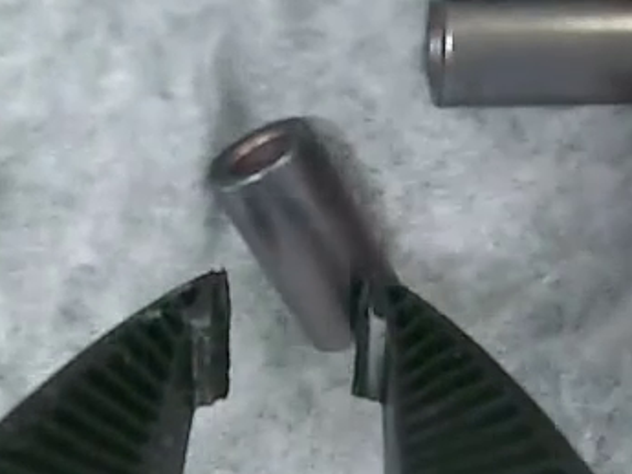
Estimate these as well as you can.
Could a parallel gripper set to 0.03 m close around the dark sleeve? Yes or no? Answer: Yes
Along whichever side is longest, how long is the dark sleeve? Answer: That's around 0.033 m.
